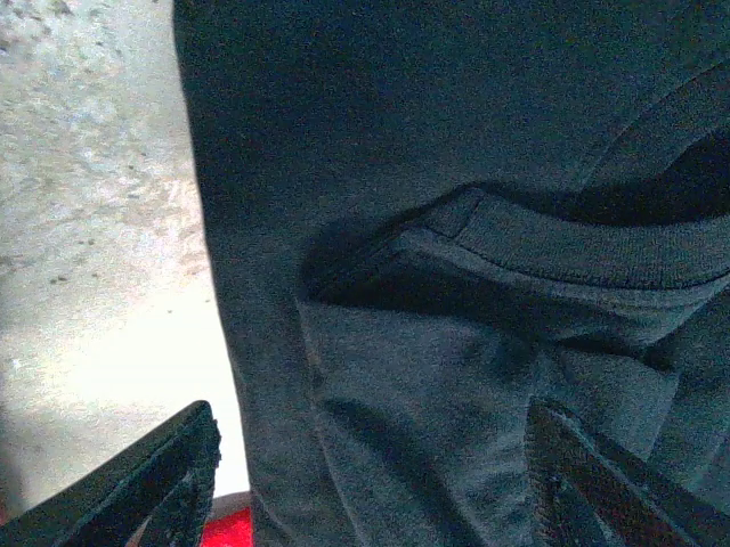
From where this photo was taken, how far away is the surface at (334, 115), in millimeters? 144 millimeters
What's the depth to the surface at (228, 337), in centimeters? 15.5 centimeters
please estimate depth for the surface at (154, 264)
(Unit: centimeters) 17.2 centimeters
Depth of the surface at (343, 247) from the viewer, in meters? 0.149 meters
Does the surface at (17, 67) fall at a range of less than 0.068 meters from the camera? no
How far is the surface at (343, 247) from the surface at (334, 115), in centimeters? 4.3 centimeters
